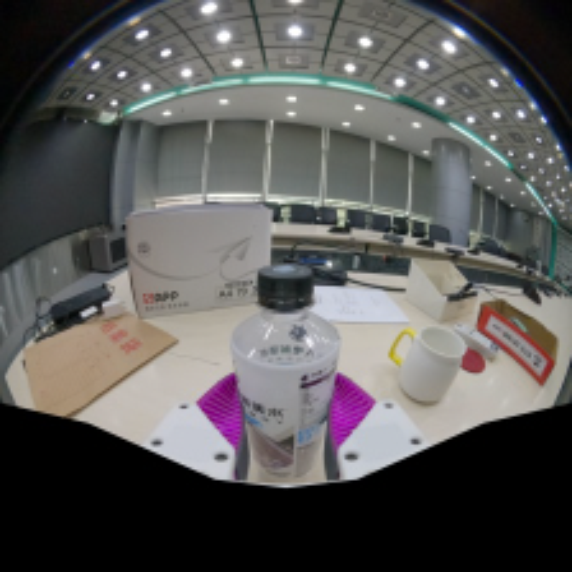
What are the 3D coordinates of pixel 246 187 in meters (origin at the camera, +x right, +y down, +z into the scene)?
(-0.939, -2.226, 4.722)

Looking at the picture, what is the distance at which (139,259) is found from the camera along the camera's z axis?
14.34 inches

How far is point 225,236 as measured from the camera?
43.4cm

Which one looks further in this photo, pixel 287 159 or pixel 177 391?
pixel 287 159

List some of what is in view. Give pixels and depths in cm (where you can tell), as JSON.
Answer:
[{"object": "white mug", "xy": [427, 363], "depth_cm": 22.8}, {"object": "worktop", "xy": [154, 379], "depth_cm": 26.0}, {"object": "capped water bottle", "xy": [284, 374]}, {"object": "red box", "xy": [522, 338]}, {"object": "white carton", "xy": [200, 259], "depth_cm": 42.7}]

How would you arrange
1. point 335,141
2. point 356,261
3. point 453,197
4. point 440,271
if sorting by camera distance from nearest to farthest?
point 440,271
point 356,261
point 453,197
point 335,141

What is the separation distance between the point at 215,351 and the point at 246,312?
0.147 m

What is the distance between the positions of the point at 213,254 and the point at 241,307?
5.50 inches

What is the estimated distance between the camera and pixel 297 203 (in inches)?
199.57

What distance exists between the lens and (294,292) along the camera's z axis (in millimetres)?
96

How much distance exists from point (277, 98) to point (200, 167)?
2366mm

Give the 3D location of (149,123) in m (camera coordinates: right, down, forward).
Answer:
(-2.944, -3.434, 3.021)

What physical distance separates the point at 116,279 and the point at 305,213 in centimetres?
447.1

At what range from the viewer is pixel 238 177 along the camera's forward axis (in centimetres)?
459.5

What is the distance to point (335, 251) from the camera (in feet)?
6.126

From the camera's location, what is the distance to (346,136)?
180.99 inches

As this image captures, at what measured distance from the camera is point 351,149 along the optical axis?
4749 mm

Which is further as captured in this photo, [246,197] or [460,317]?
[246,197]
